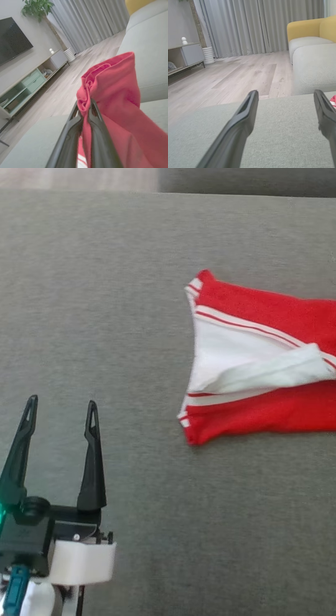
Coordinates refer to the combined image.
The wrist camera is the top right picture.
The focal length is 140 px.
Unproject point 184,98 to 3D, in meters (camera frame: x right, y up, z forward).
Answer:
(-0.676, -0.152, 1.613)

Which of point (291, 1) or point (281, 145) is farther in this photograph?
point (291, 1)

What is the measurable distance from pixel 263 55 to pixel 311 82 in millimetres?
2844

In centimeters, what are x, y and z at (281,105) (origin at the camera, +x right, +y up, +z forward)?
(8.0, -5.7, 36.8)

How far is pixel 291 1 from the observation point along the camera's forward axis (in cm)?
302.6

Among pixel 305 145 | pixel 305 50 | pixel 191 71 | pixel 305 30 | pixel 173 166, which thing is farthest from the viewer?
pixel 191 71

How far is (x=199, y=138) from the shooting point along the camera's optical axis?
32.0 cm

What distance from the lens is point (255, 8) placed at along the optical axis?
3272mm

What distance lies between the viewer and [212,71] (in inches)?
100.92

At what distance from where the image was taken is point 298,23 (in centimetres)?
249.6

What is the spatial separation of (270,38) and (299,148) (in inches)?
136.50

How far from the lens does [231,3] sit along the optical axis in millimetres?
3367

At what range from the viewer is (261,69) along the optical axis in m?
2.177

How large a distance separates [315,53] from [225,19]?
309.4cm

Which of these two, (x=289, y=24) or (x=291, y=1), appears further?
(x=291, y=1)

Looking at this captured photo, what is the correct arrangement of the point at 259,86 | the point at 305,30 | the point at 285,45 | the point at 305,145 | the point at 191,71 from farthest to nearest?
the point at 285,45, the point at 191,71, the point at 305,30, the point at 259,86, the point at 305,145

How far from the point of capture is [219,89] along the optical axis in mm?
1671

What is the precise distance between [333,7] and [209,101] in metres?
2.608

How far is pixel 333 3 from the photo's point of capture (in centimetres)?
229.8

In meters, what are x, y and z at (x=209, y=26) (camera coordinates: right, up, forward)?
(-0.996, 1.396, 3.688)

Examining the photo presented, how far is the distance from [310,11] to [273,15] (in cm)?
87.1

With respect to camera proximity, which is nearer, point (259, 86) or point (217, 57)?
point (259, 86)

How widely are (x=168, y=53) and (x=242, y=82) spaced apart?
1.459 meters
